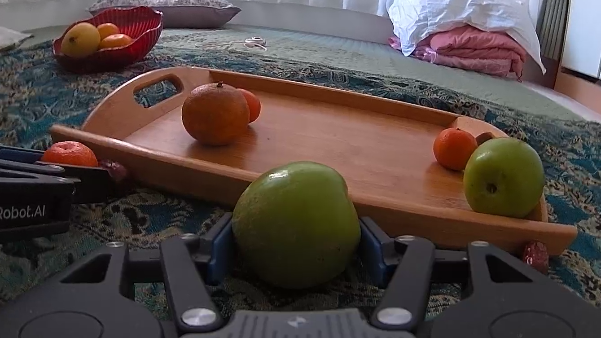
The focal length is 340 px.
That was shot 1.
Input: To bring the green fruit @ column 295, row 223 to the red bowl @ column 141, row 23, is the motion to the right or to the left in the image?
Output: left
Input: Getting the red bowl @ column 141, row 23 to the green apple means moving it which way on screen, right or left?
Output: right
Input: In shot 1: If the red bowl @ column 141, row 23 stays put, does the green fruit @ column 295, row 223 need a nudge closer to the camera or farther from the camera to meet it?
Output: farther
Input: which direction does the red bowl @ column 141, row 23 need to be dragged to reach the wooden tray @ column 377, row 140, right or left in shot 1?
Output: right
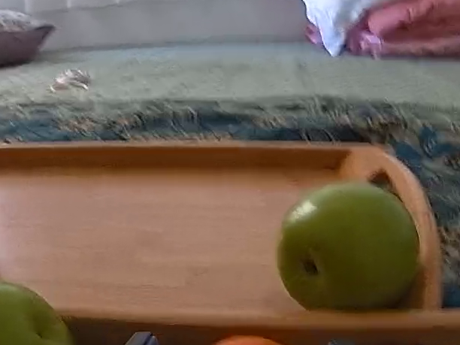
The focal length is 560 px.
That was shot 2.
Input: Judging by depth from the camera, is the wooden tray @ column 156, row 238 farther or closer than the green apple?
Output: farther
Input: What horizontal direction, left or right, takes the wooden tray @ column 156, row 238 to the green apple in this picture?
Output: right
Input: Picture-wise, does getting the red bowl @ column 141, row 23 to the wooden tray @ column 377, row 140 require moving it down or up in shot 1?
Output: down
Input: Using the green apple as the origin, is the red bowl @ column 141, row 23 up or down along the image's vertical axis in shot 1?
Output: up
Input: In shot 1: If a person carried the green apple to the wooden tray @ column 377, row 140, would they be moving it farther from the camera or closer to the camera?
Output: farther
